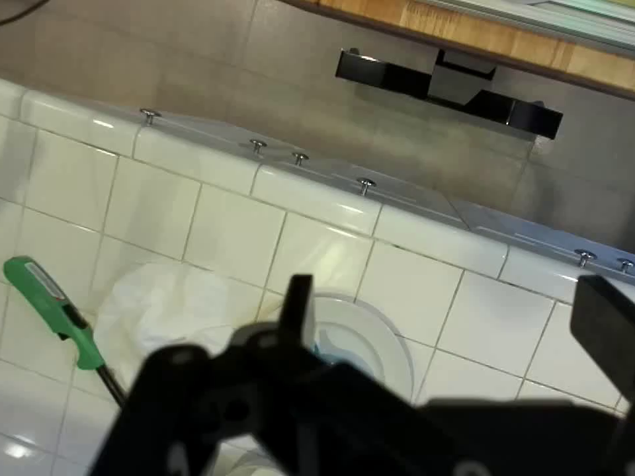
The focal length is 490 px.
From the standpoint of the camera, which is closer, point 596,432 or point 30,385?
point 596,432

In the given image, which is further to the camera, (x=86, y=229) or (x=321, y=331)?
(x=86, y=229)

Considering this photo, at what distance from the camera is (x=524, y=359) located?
0.56 meters

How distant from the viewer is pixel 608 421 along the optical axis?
87 mm

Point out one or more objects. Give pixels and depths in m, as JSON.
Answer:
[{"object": "plate", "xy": [388, 343], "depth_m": 0.577}]

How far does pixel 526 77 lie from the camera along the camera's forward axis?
4.388 ft

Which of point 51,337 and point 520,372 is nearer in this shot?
point 520,372

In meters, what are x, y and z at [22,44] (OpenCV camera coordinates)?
(-0.938, -0.620, 1.633)

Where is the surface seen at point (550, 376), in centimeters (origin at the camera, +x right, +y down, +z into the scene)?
(27.7, 16.5, 55.8)

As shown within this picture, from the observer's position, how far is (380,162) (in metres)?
1.46

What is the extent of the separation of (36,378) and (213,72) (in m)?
1.08

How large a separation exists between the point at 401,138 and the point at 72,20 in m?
1.10

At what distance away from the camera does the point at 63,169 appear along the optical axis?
63.8cm

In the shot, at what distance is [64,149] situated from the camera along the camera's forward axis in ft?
2.08

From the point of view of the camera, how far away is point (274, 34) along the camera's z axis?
1.46m

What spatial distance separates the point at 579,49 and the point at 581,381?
1.266 ft

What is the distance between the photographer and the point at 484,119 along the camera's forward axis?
137.9 centimetres

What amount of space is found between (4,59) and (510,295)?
1.77 meters
